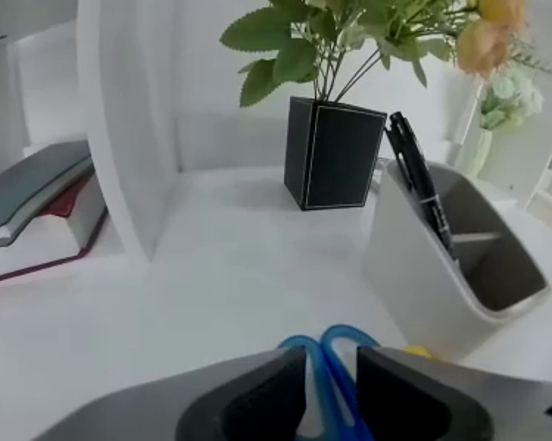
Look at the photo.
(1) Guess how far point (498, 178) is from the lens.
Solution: Around 376mm.
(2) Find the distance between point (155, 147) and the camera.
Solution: Somewhere near 229mm.
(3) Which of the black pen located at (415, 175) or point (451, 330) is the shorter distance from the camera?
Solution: Point (451, 330), by the look of it.
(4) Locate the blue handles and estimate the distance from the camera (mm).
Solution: (331, 396), 91mm
